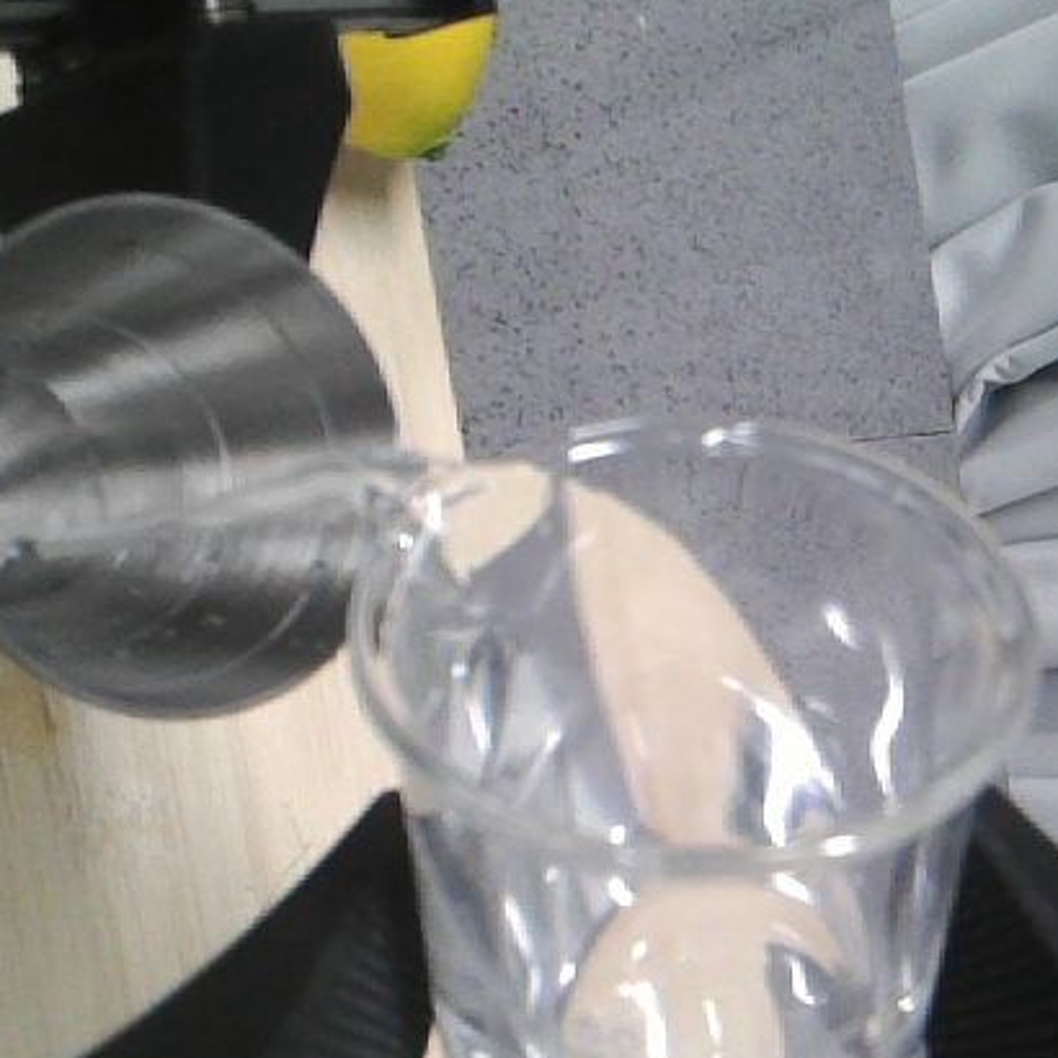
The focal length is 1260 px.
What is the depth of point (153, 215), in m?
0.11
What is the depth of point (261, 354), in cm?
12.5
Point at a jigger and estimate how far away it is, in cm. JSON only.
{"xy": [140, 359], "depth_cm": 12.1}
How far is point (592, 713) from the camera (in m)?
0.12
